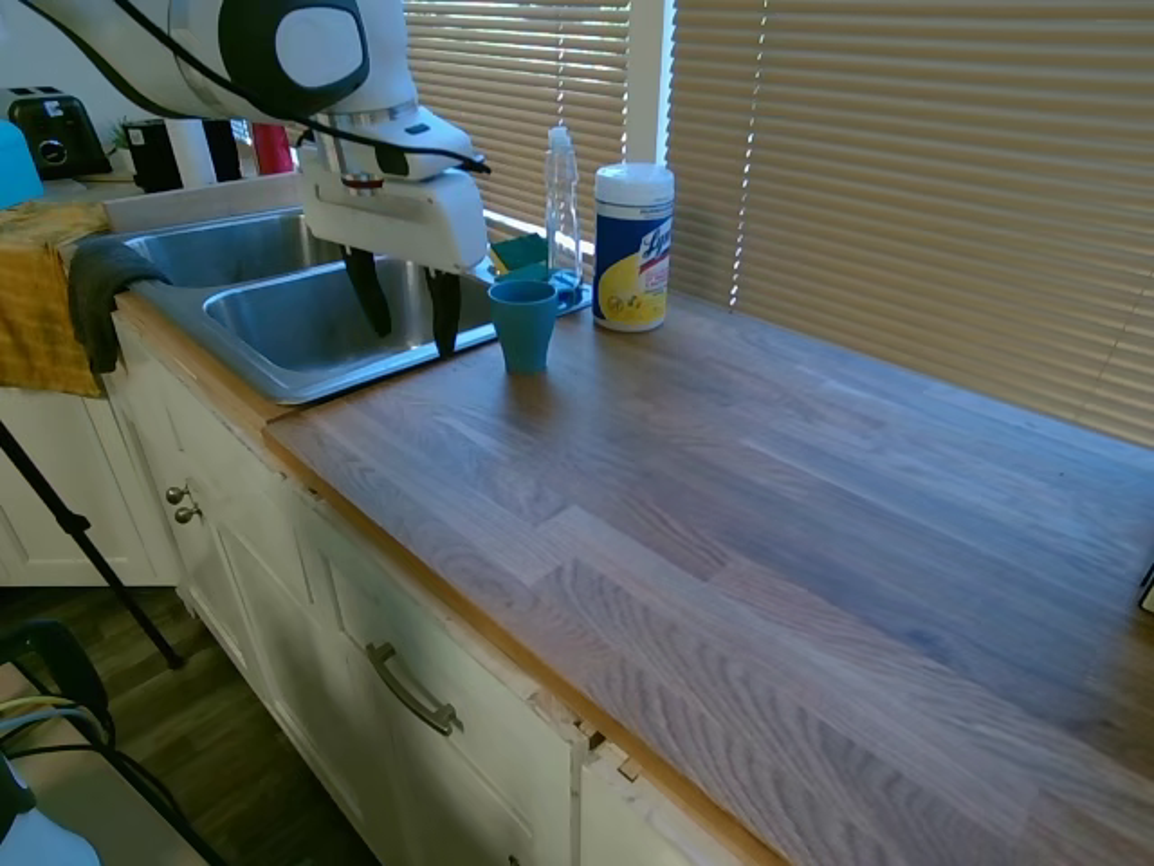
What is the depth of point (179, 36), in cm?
43.2
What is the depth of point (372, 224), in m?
0.604
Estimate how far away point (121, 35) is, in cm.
45.4
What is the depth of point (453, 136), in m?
0.544
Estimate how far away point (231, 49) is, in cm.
41.9
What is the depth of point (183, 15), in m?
0.426
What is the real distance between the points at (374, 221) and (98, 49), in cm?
21.0
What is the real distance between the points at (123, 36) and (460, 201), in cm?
23.5
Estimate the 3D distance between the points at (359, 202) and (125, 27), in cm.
19.4
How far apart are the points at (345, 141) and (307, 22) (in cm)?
10.5
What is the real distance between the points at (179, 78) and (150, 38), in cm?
2.6
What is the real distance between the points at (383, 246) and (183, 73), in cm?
19.4
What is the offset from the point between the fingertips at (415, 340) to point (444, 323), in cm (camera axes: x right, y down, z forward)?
3.8, -0.8, -5.1
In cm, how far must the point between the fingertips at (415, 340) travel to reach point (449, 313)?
6.9
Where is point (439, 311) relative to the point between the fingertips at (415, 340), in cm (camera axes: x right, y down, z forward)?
3.5, -1.8, -6.0
